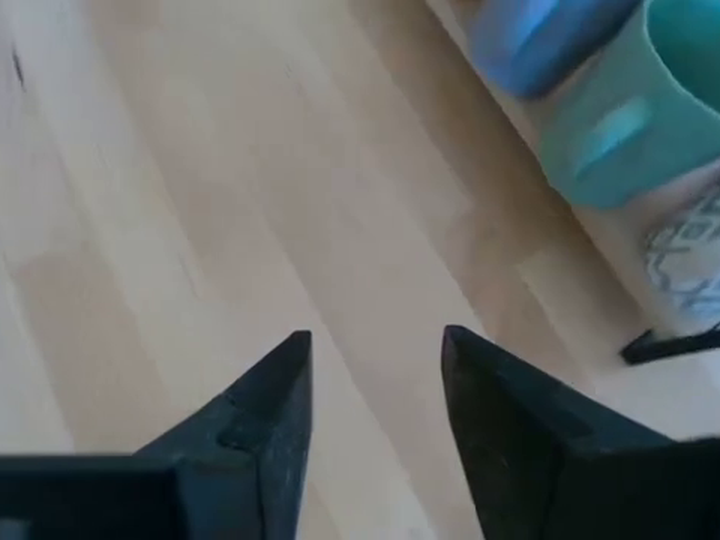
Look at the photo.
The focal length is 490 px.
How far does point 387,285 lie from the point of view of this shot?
30.8 centimeters

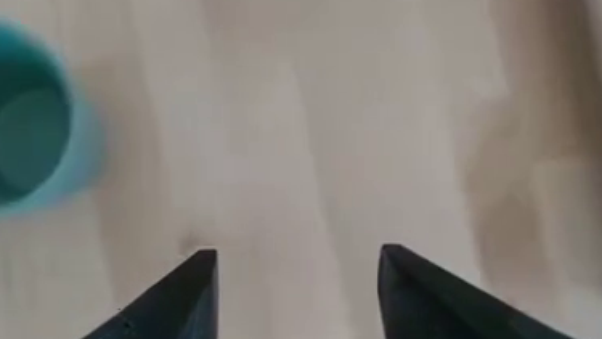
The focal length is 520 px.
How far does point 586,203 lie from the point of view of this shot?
36.6 centimeters

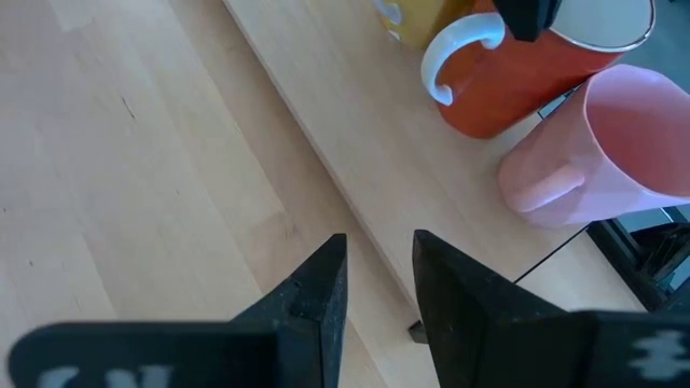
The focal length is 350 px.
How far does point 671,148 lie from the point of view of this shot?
21.7 centimeters

